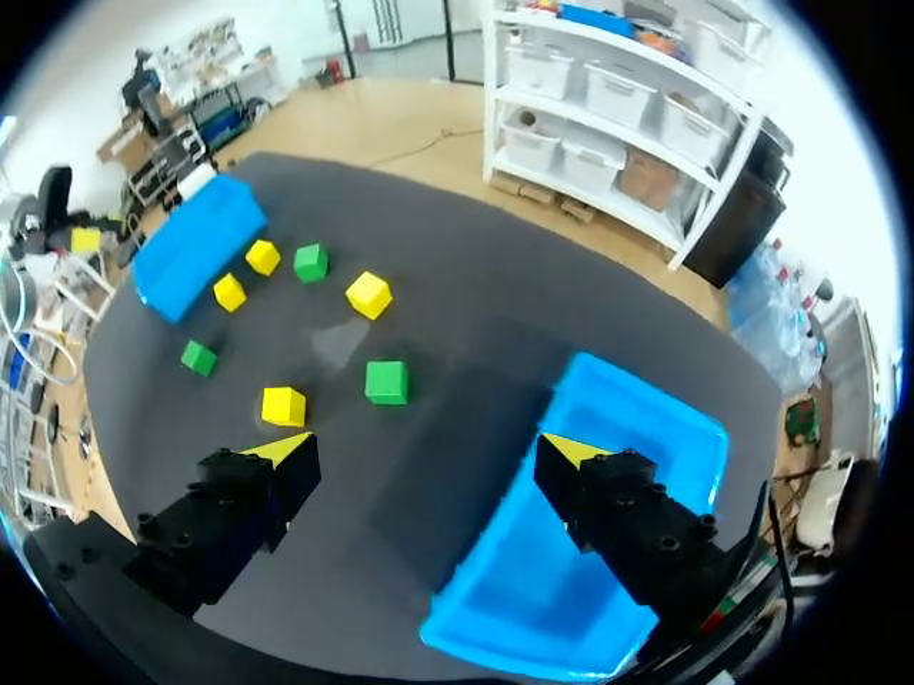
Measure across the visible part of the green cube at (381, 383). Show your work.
Real span: about 3.5 cm
Edge pixels: (364, 383), (407, 383)
Apparent span = 407 - 364 = 43 px
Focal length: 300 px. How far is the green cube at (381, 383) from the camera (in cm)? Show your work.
Depth = focal length * real span / apparent span = 300 * 3.5 / 43 = 24.4 cm
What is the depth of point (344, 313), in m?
0.302
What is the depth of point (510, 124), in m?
1.110
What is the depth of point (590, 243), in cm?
122.7
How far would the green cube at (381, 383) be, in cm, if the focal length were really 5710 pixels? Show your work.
Depth = focal length * real span / apparent span = 5710 * 3.5 / 43 = 464.8 cm
